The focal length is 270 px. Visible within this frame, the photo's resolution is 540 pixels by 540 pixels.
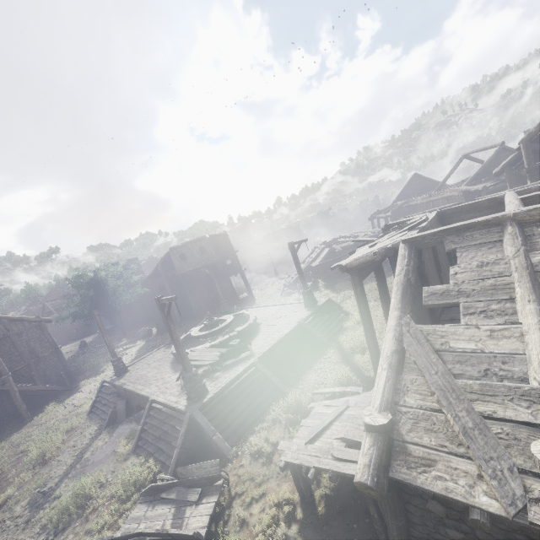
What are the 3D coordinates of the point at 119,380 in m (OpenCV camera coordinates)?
(-9.87, 7.27, 17.69)

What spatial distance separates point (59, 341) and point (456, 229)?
205ft

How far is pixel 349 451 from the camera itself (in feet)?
21.2

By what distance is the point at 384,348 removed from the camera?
6371 millimetres

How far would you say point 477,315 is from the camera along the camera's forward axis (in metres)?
5.69

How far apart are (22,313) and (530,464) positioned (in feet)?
284

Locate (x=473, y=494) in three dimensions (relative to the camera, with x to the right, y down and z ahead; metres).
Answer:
(2.97, 3.28, 3.94)

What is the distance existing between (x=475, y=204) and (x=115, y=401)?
21.3m

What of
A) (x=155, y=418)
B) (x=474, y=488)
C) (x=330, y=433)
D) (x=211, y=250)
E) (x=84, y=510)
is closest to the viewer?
(x=474, y=488)

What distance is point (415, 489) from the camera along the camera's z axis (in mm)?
5090

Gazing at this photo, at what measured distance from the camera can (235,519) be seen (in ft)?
25.0

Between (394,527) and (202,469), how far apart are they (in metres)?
5.60

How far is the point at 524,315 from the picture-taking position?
16.8ft

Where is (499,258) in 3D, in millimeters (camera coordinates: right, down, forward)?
(5253, -261, 6191)

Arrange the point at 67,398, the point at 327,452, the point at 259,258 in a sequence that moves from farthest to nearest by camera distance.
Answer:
the point at 259,258 > the point at 67,398 > the point at 327,452

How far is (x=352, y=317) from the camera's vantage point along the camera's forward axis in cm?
1788

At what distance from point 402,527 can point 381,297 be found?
8.01 metres

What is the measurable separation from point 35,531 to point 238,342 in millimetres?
10320

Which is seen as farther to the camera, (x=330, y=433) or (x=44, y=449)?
(x=44, y=449)

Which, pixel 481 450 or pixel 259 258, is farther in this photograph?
pixel 259 258

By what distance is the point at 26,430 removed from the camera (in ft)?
61.0

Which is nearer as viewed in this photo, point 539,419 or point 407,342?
point 539,419

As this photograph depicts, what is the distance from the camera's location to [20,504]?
1149 cm
